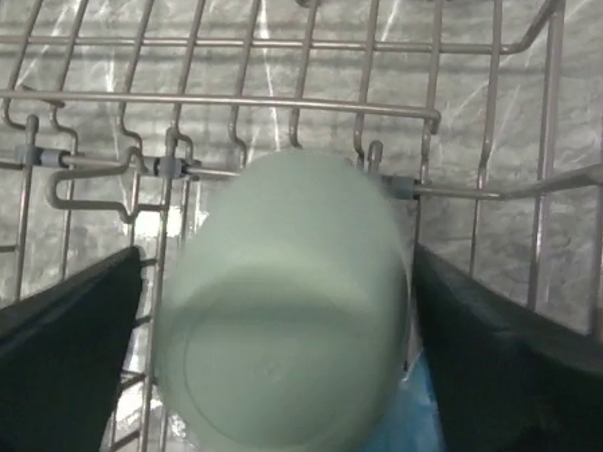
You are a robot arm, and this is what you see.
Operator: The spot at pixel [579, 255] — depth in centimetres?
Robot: 26.1 centimeters.
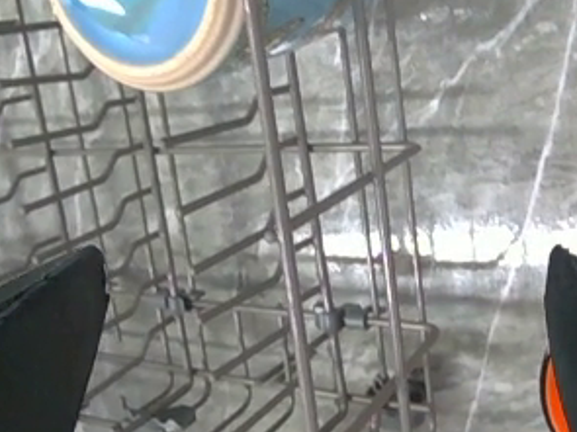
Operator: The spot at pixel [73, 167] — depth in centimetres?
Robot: 52.2 centimeters.
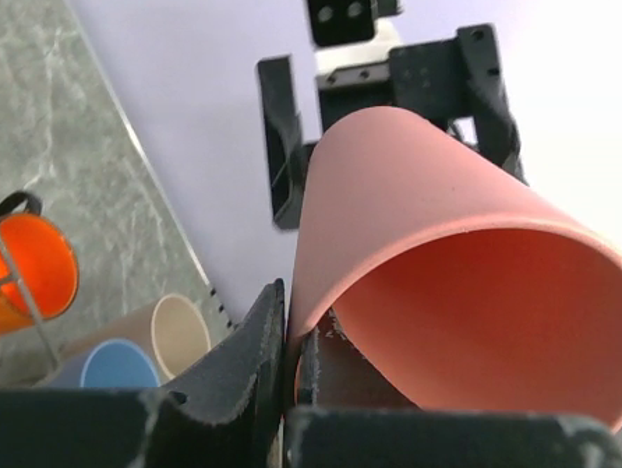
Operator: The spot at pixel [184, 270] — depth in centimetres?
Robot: 78.8 centimeters.
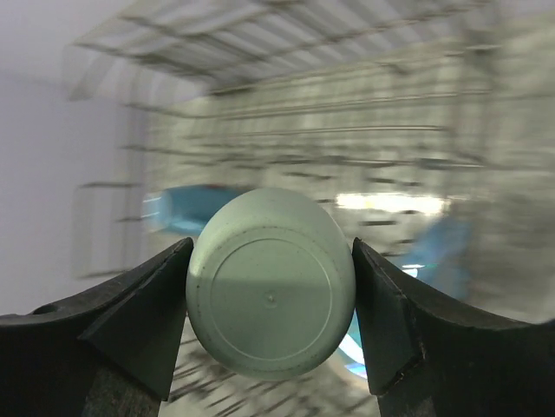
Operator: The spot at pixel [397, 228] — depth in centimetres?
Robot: 38.1 centimeters.
